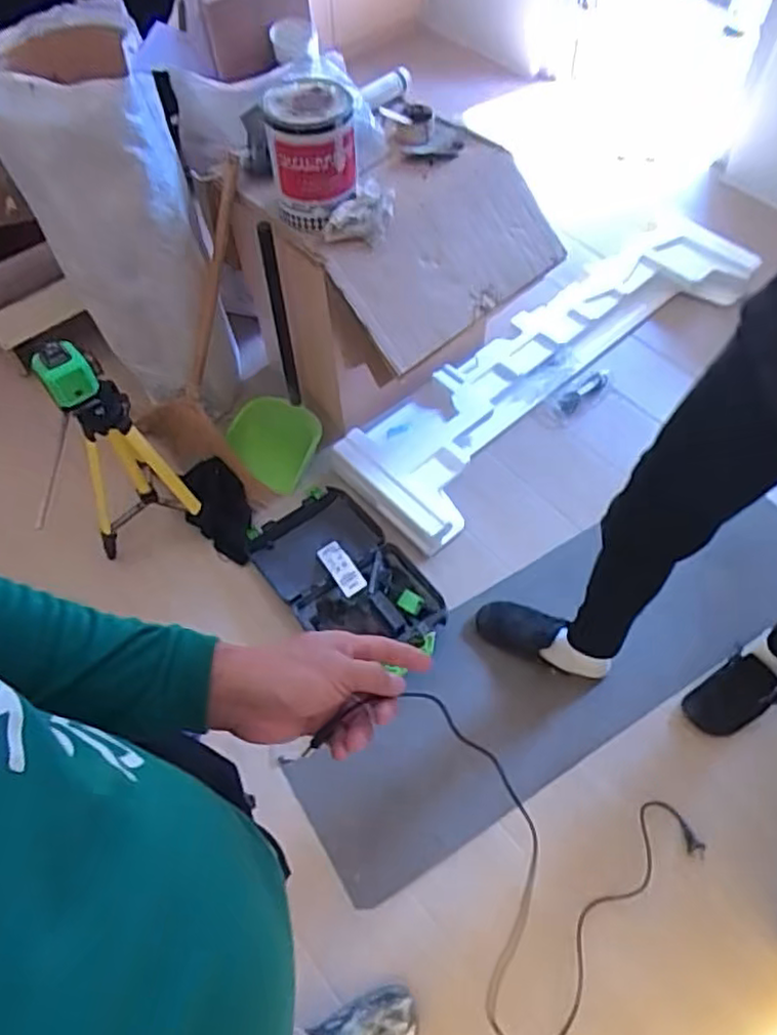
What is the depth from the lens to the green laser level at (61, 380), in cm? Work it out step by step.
Edges: (45, 344), (86, 402)
True size across the line of sight ≈ 12.6 cm
Size in the image = √((86 − 45)² + (402 − 344)²) = 71 px
Focal length ≈ 700 px
Distance from the camera = focal length × true size / size in the image = 700 × 12.6 / 71 = 124.2 cm
